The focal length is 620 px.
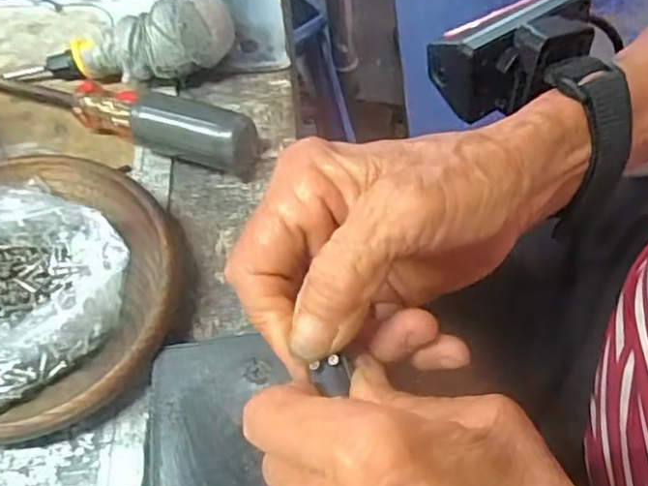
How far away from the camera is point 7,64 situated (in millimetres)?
341

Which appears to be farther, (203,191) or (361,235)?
(203,191)

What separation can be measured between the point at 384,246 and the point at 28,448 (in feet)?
0.51

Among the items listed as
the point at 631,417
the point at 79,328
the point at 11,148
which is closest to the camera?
the point at 79,328

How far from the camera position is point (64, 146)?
0.31 metres

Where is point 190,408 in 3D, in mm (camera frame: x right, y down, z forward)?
(-47, 61, 231)

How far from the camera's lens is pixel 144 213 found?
26.9 cm

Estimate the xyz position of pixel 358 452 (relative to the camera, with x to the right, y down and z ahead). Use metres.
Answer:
(0.008, 0.047, 0.135)

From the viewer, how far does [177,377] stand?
23.7 cm

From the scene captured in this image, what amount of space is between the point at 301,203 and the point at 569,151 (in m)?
0.10

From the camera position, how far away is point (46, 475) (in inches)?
9.18

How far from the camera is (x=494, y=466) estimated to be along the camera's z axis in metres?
0.14

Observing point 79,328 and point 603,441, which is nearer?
point 79,328

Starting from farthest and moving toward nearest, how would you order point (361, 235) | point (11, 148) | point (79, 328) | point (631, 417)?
point (11, 148), point (631, 417), point (79, 328), point (361, 235)

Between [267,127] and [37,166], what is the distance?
0.10m

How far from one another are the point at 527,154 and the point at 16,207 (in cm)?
18.8

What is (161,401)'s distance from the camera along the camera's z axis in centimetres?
23.3

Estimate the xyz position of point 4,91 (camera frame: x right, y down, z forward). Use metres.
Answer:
(-0.140, -0.064, 0.328)

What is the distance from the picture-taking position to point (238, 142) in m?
0.28

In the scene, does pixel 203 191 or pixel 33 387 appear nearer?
pixel 33 387

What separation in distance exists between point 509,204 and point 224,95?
0.17m

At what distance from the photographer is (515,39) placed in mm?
250

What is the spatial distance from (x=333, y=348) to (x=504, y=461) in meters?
0.07
